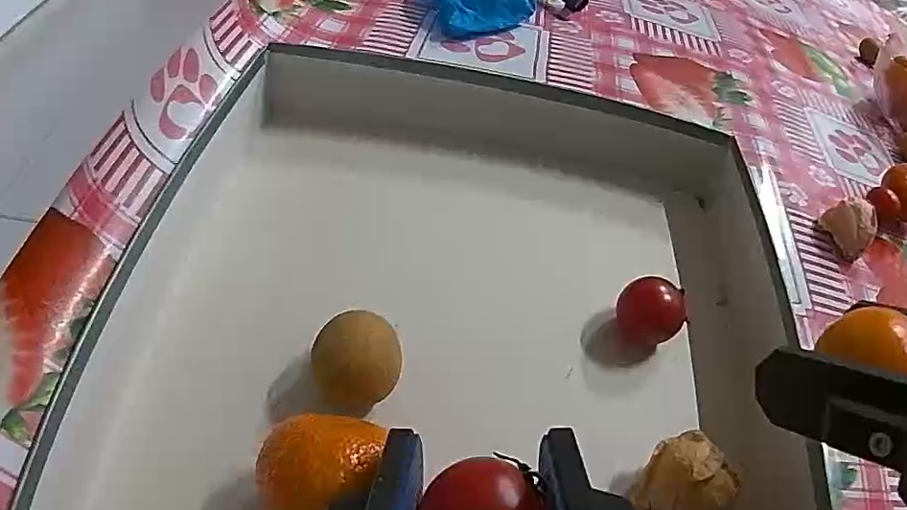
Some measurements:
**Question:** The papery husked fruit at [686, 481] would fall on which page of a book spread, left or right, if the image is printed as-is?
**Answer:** right

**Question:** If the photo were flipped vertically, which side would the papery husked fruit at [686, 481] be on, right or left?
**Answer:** right

